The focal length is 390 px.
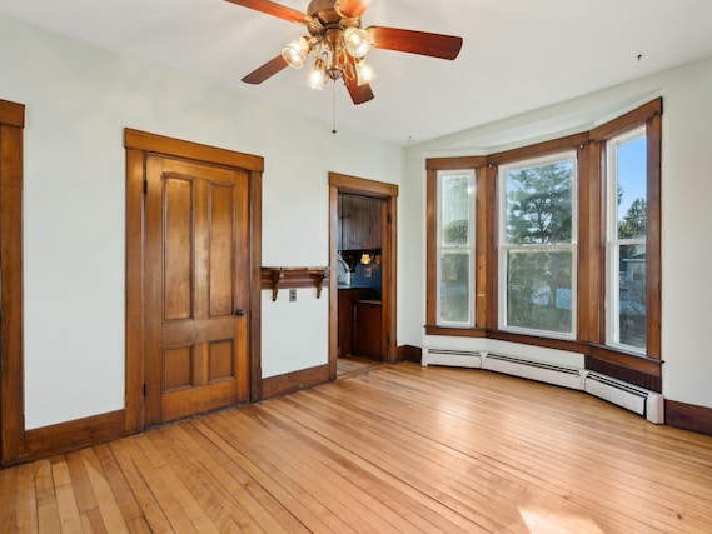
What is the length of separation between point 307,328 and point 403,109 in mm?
2428

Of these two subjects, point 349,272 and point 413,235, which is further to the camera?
point 349,272

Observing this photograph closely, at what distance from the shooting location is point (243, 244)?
3.58m

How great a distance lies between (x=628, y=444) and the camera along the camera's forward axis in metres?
2.81

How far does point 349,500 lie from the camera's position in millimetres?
2162

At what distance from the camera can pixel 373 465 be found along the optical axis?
8.28ft

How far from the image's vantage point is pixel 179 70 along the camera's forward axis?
315 cm

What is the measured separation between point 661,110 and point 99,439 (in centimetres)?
500

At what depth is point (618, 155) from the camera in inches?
146

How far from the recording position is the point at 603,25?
253 cm

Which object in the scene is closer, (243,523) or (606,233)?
(243,523)

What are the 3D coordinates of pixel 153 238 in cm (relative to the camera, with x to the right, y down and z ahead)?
(-159, -22, 307)

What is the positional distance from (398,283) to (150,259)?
9.82ft

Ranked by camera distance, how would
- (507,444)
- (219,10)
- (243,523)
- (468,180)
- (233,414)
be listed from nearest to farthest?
(243,523), (219,10), (507,444), (233,414), (468,180)

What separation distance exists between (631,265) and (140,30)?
173 inches

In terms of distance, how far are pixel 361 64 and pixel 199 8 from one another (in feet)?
3.59

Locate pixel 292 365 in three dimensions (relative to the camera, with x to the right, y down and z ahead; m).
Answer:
(-0.64, 1.00, 3.95)

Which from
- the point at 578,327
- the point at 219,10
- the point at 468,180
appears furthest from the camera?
the point at 468,180

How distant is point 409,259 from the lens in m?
5.14

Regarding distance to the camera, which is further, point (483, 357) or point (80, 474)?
point (483, 357)

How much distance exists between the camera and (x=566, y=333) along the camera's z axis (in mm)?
4200

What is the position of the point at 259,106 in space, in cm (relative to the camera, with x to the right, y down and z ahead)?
(-91, -151, 369)

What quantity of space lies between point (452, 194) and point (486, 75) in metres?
1.92
